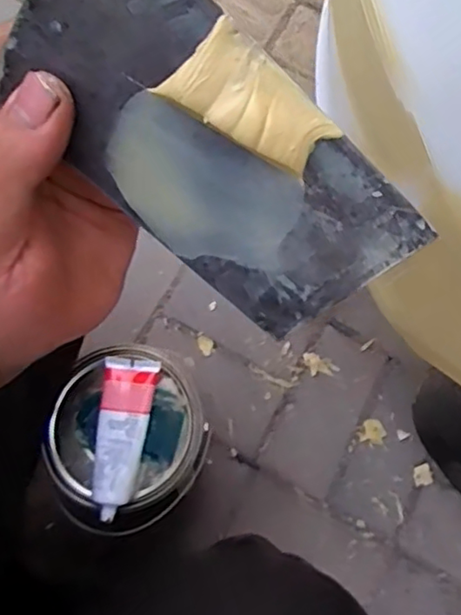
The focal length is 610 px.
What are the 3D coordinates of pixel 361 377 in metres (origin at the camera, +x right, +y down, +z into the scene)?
(0.171, 0.089, 0.796)

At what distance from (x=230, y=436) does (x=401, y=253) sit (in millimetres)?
624

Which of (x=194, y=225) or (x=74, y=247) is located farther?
(x=74, y=247)

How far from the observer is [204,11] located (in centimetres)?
15.9

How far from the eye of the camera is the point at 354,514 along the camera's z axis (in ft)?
2.554

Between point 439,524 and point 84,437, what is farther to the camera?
point 439,524

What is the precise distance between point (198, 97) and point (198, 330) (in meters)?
0.651

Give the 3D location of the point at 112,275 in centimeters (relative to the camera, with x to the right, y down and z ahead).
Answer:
(-4.8, -1.4, 25.7)

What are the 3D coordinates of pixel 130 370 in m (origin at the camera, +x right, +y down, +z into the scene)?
(-0.096, 0.059, 0.627)

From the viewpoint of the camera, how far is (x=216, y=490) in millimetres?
786

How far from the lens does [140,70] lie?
17.3 cm

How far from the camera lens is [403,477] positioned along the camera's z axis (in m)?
0.782

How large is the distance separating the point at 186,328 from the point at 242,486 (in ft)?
0.674

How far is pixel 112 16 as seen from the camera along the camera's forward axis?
16.4 cm

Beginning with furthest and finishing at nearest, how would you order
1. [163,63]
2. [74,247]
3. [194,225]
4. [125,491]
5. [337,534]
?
1. [337,534]
2. [125,491]
3. [74,247]
4. [194,225]
5. [163,63]

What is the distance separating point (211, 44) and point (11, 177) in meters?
0.070

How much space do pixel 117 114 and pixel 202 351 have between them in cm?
63.0

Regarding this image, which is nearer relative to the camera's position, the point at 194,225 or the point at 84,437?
the point at 194,225

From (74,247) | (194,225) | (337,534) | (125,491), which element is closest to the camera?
(194,225)

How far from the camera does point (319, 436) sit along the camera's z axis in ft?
2.597

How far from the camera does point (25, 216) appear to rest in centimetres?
19.3

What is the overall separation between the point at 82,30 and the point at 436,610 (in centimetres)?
80.3

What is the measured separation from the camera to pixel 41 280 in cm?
20.5
